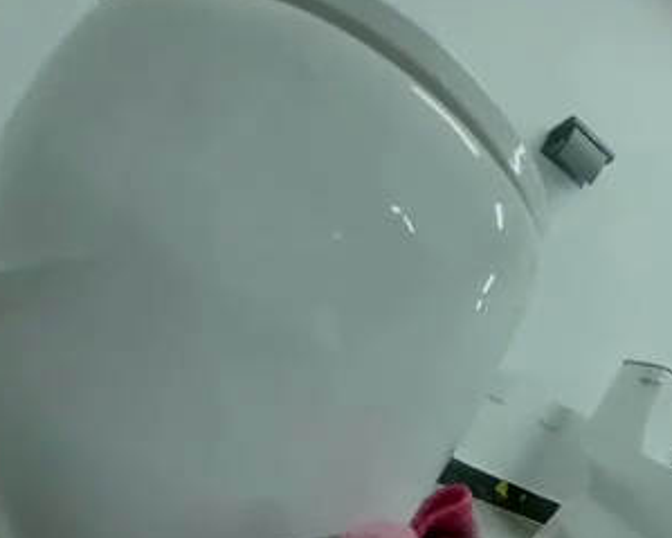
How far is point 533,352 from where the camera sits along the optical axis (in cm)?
85.5

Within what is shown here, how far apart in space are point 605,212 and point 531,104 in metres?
0.40

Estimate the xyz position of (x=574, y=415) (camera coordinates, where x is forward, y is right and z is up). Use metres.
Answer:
(0.839, 0.755, -0.428)

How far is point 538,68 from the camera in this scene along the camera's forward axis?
0.92m

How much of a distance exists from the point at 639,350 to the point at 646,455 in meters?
0.55

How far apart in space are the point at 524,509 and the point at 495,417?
0.39 metres

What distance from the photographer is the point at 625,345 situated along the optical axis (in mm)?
861

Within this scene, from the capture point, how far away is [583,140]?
807 millimetres

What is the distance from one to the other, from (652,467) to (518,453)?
0.44m

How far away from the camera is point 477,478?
81.7 centimetres

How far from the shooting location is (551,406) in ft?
2.76

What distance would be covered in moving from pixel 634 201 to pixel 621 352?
0.51 meters

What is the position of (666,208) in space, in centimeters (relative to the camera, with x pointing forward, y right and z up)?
(89.7, 111.7, 30.0)

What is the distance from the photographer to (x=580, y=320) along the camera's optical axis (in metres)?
0.86

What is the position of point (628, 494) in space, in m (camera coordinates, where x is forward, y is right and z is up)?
(0.465, 0.647, -0.460)

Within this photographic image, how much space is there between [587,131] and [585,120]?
15.8 cm

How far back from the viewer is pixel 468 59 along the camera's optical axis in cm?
91.7

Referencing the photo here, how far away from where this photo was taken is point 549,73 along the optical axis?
0.92m
